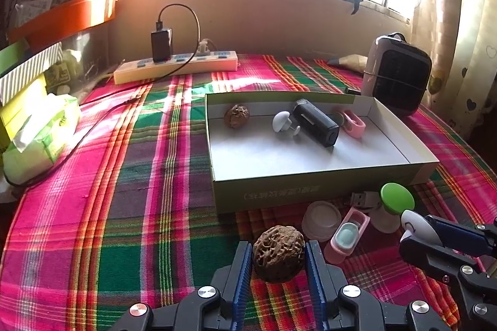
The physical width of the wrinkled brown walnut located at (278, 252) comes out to 2.5 cm.
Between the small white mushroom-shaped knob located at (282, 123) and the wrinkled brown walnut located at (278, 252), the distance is 17.0 cm.
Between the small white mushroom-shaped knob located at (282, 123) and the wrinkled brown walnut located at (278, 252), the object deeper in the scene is the small white mushroom-shaped knob.
